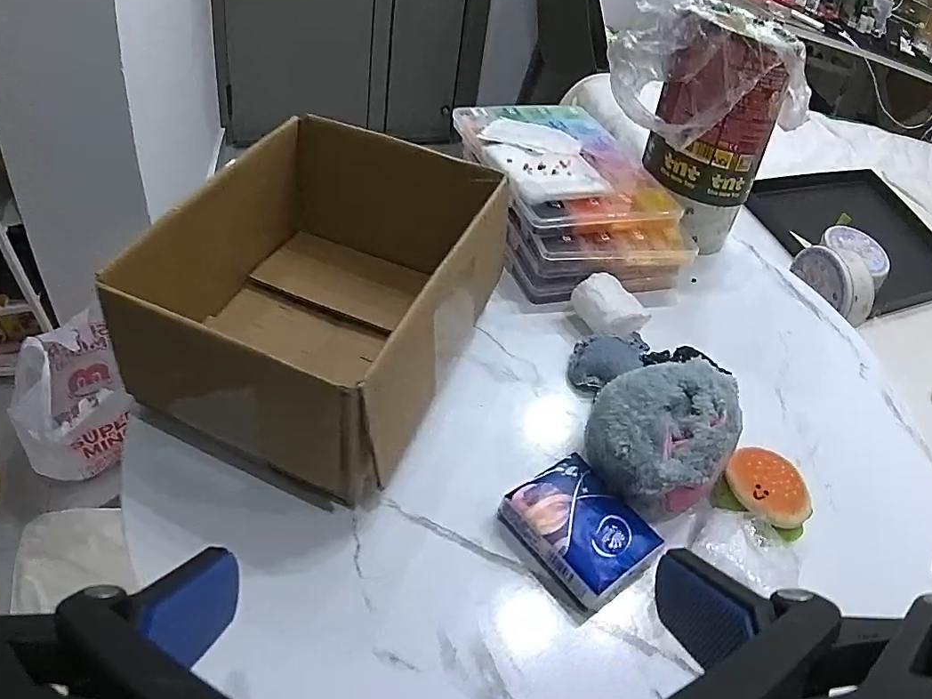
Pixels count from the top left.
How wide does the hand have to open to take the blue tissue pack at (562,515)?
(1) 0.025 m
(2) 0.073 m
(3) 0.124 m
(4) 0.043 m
2
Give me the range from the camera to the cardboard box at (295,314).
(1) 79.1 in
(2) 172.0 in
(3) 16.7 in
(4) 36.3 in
3
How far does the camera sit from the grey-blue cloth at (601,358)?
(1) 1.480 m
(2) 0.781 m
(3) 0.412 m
3
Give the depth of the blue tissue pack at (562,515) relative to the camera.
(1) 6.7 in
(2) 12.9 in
2
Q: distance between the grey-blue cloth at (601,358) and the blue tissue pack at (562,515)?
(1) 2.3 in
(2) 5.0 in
2
